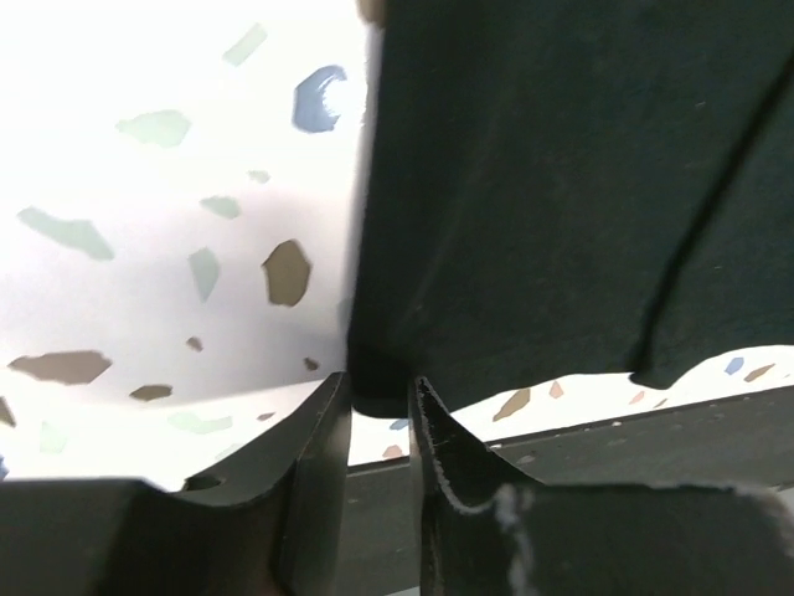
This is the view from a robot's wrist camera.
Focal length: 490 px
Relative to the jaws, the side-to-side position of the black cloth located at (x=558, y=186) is 2.0 inches right.
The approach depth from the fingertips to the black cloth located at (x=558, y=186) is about 1.3 inches.
